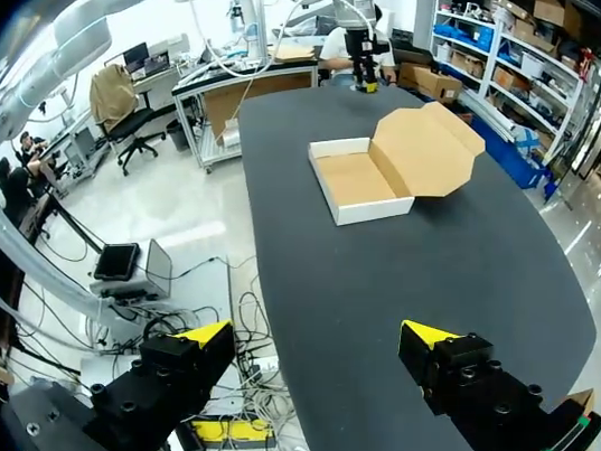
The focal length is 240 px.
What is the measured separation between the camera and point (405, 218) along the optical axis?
39.6 centimetres

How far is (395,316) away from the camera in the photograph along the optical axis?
0.291 meters

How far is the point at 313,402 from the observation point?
22.9 centimetres

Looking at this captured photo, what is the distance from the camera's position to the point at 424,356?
0.074 meters

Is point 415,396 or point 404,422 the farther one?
point 415,396

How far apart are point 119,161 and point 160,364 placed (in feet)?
9.668

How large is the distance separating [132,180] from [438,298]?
246.0cm

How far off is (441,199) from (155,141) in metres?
2.886

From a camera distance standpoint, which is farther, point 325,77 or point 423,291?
point 325,77

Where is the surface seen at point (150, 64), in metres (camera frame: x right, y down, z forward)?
(-1.902, -2.023, 1.972)

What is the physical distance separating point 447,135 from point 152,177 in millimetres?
2189

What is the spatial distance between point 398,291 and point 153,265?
3.360ft

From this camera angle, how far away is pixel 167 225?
4.665 ft

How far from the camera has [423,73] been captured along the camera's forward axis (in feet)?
5.308

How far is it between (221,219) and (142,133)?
2.322m

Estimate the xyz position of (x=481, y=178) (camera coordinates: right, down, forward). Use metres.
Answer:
(0.466, -0.128, 0.469)

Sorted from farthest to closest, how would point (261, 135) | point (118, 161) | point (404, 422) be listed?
point (118, 161) > point (261, 135) > point (404, 422)

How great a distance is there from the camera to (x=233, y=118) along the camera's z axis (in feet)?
5.308

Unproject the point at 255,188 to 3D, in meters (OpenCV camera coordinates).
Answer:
(-0.090, -0.074, 0.463)

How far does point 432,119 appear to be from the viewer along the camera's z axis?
0.406 meters

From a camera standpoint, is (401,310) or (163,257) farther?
(163,257)

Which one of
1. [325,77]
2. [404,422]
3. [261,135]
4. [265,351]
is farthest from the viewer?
[325,77]

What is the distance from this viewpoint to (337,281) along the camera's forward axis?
1.086ft
